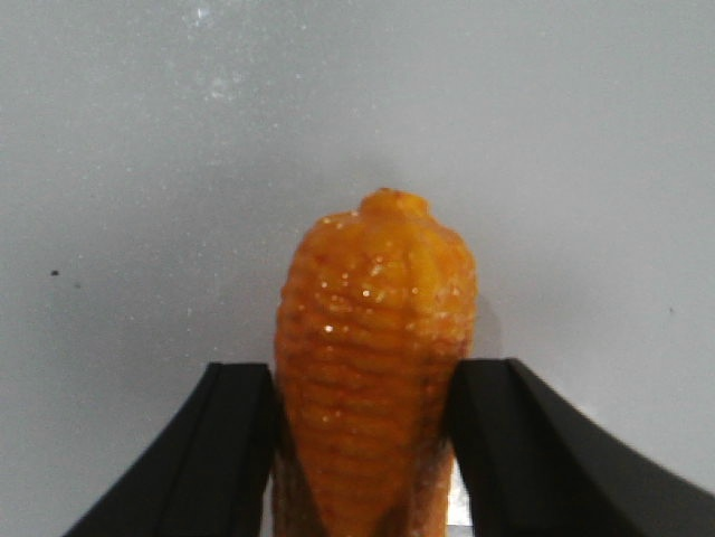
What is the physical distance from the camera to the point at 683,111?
0.152 m

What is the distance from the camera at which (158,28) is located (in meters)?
0.157

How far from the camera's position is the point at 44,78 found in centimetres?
15.8

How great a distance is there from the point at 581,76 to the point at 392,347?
0.101m

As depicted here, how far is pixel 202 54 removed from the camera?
15.6cm

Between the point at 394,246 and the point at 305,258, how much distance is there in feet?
0.059

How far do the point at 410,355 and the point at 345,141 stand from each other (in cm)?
7.4

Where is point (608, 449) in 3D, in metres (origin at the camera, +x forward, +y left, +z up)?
(0.079, -0.036, -0.028)

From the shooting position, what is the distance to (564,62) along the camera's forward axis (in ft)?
0.503

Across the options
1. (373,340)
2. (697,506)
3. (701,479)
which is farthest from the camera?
(701,479)

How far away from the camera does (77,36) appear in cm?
15.8

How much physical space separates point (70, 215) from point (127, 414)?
5.8 cm

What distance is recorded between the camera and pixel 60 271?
157mm

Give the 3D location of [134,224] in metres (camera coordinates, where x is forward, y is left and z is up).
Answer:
(0.157, 0.062, 0.009)

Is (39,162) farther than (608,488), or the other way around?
(39,162)

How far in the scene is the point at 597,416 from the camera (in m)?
0.152

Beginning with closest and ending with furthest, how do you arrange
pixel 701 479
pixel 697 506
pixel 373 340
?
1. pixel 697 506
2. pixel 373 340
3. pixel 701 479

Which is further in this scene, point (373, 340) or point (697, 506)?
point (373, 340)

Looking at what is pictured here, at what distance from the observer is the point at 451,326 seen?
10.7 cm

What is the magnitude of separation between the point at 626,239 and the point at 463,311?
70 millimetres

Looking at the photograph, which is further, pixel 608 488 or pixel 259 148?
pixel 259 148

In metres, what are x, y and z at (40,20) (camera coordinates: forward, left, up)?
(0.158, 0.089, 0.067)

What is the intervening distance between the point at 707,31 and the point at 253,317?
14.9 cm
